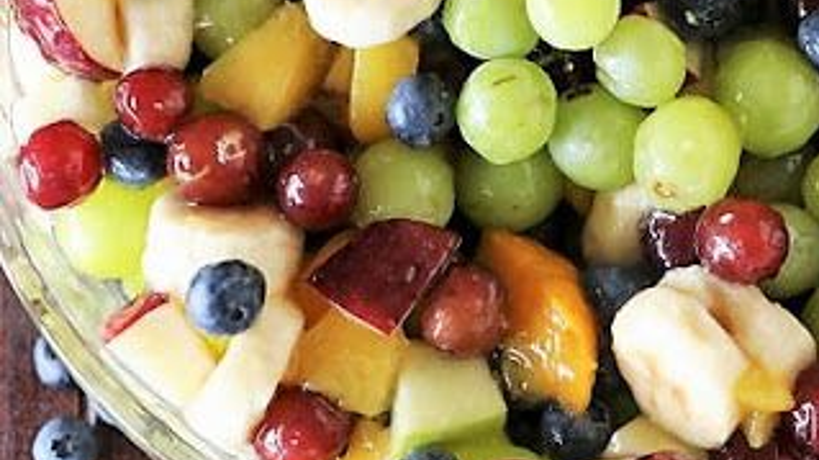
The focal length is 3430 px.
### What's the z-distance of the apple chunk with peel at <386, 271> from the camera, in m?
Around 0.646 m.

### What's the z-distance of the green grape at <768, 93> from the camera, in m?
Around 0.664 m.

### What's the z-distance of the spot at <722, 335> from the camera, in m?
Around 0.647 m.

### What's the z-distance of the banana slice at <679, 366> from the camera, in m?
Around 0.646 m.

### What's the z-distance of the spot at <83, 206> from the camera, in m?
Around 0.671 m.

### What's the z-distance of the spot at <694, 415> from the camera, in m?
Around 0.653 m.

